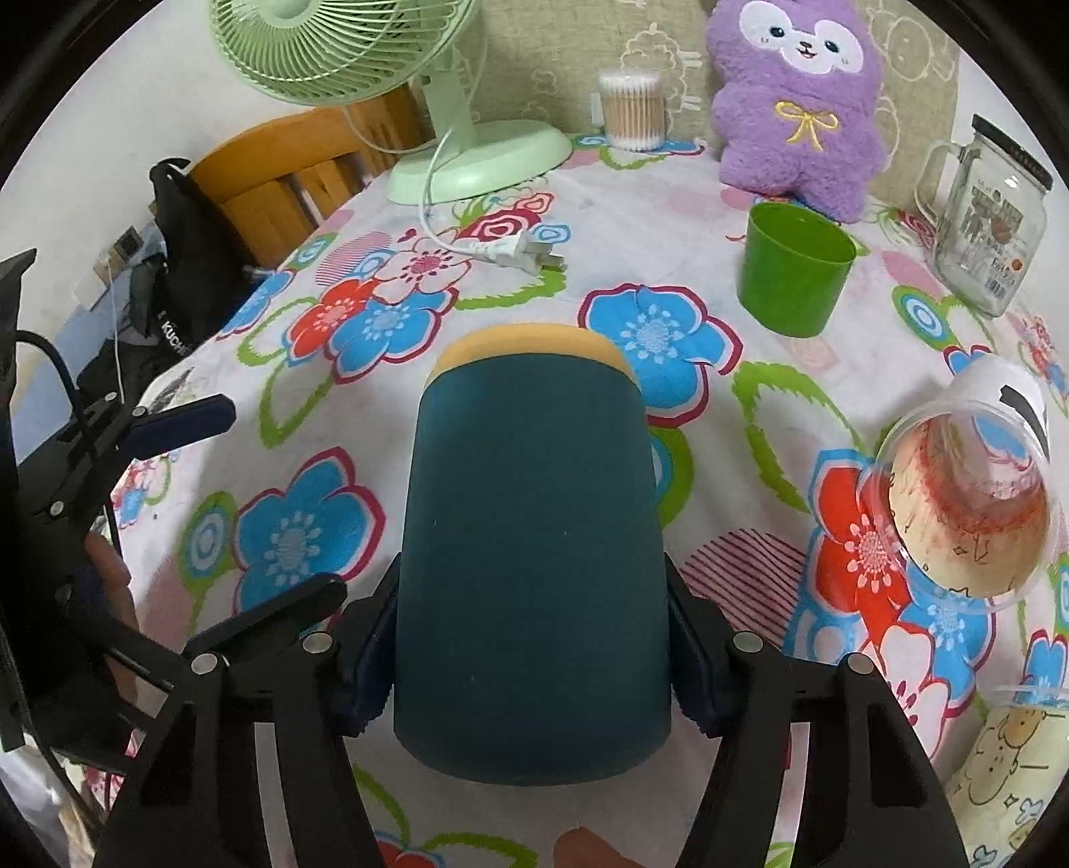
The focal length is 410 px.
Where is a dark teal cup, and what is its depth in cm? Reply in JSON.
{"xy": [532, 598], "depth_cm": 7.5}
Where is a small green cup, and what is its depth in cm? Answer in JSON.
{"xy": [800, 257], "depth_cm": 12.4}
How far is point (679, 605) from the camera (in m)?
0.09
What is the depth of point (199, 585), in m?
0.15
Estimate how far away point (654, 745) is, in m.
0.07
